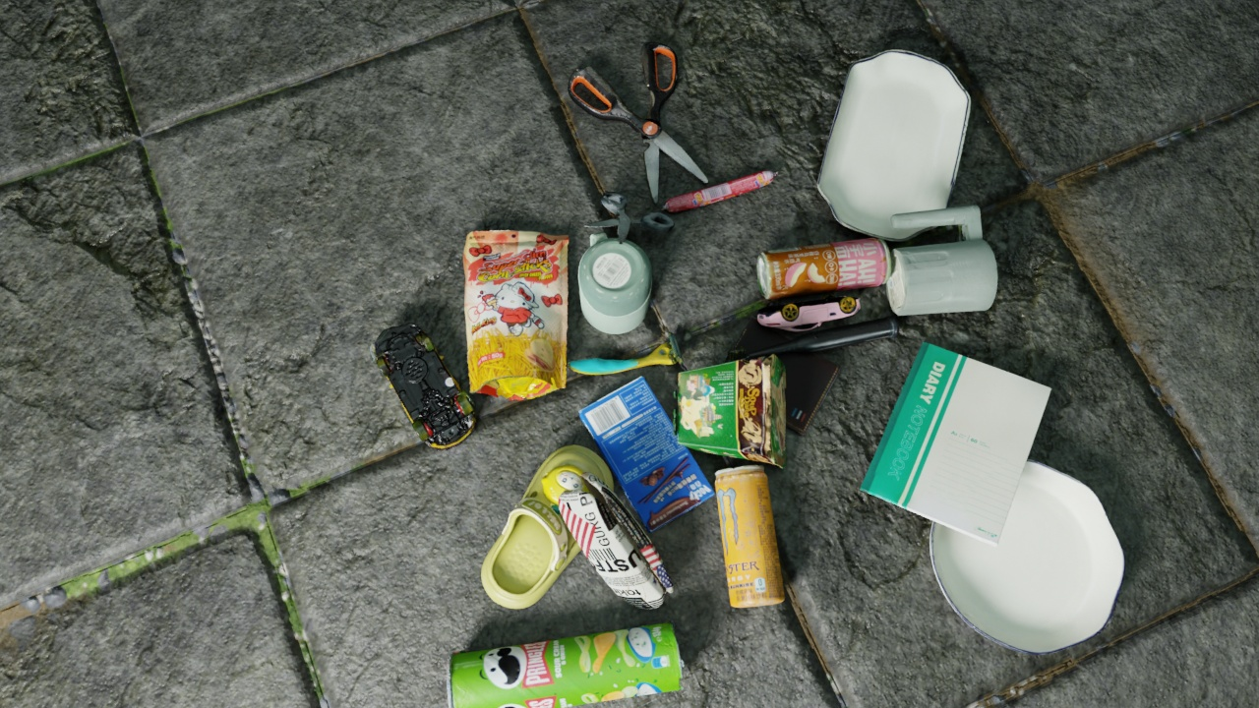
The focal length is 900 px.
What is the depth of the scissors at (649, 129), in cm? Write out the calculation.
Edge pixels: (651, 44), (702, 182)
Real size across the line of sight: about 18.5 cm
Size in pixels = sqrt((702 - 651)^2 + (182 - 44)^2) = 147 px
Depth = focal length * real size / size in pixels = 900 * 18.5 / 147 = 113.3 cm
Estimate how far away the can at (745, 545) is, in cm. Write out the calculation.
Edge pixels: (738, 466), (758, 606)
Real size across the line of sight: about 15.2 cm
Size in pixels = sqrt((758 - 738)^2 + (606 - 466)^2) = 141 px
Depth = focal length * real size / size in pixels = 900 * 15.2 / 141 = 97.0 cm
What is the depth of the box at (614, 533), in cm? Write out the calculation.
Edge pixels: (565, 476), (659, 607)
Real size across the line of sight: about 16.8 cm
Size in pixels = sqrt((659 - 565)^2 + (607 - 476)^2) = 161 px
Depth = focal length * real size / size in pixels = 900 * 16.8 / 161 = 93.9 cm
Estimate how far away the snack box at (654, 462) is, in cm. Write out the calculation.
Edge pixels: (609, 393), (683, 513)
Real size across the line of sight: about 15.8 cm
Size in pixels = sqrt((683 - 609)^2 + (513 - 393)^2) = 141 px
Depth = focal length * real size / size in pixels = 900 * 15.8 / 141 = 100.9 cm
